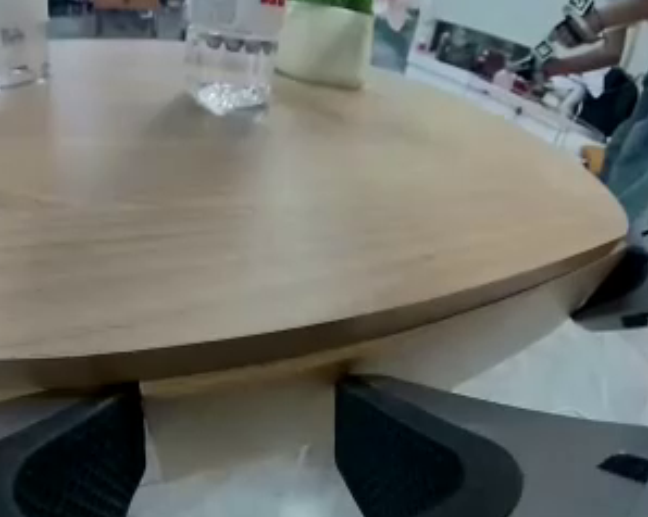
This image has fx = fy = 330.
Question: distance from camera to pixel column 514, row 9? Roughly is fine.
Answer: around 2.13 m

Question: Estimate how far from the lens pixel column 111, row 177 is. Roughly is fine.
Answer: around 0.11 m

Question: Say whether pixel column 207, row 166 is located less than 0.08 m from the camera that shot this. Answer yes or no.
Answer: no

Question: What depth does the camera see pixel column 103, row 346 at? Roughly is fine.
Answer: around 0.06 m

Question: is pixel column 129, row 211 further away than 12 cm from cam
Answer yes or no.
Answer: no

